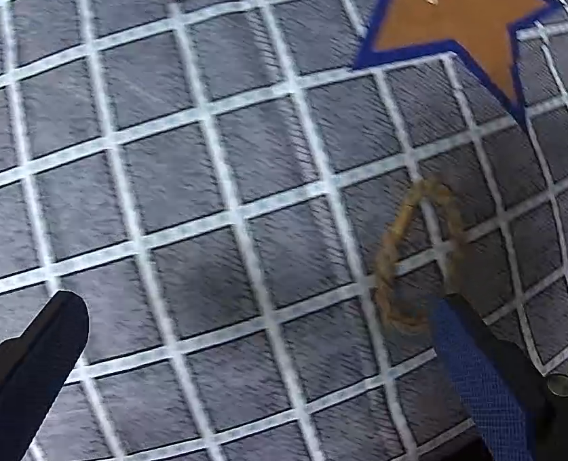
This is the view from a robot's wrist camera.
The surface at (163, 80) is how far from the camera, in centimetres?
15.7cm
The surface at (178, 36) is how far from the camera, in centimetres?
15.8cm
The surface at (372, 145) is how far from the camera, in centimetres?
17.1cm
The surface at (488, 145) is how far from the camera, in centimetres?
18.3cm
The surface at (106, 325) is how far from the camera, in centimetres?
15.2cm
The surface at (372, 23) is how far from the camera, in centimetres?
17.4cm
